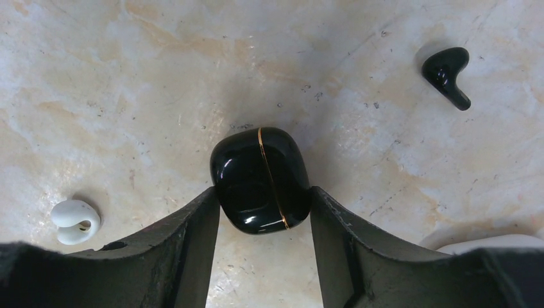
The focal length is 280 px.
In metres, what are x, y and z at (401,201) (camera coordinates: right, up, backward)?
(0.070, -0.025, -0.151)

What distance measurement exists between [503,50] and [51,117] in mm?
223

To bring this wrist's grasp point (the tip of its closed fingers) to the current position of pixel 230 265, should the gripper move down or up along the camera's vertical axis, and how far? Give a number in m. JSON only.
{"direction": "down", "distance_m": 0.047}

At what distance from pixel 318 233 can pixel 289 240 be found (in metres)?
0.045

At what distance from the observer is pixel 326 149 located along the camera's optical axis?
143mm

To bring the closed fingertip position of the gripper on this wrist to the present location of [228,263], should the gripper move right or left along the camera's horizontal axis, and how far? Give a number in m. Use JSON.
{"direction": "left", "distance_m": 0.023}

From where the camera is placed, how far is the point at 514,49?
12.2cm

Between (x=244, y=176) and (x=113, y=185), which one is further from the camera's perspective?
(x=113, y=185)

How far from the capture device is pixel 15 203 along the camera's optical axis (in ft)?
0.538

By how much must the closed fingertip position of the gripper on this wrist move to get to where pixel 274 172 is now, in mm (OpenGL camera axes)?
(5, 13, 25)

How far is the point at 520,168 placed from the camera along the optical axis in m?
0.141

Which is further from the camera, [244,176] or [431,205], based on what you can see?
[431,205]

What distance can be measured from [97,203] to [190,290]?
0.338ft

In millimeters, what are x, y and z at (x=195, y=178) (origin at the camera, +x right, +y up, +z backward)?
(-42, -12, -152)

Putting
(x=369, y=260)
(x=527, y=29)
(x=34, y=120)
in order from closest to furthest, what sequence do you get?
(x=369, y=260) < (x=527, y=29) < (x=34, y=120)

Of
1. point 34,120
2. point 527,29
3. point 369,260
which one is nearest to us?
point 369,260

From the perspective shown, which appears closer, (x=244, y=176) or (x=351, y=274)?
(x=351, y=274)

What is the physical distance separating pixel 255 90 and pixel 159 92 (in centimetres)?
4.8

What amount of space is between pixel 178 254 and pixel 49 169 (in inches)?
4.99

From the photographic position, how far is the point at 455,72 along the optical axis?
0.117m

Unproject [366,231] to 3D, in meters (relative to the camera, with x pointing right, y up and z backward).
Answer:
(0.030, -0.024, -0.089)

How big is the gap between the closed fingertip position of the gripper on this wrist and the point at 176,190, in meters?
0.050

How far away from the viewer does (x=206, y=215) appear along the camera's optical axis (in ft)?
0.376

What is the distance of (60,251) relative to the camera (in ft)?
0.575

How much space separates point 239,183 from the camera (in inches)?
4.98

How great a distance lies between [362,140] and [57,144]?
163 mm

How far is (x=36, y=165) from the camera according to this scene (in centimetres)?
15.5
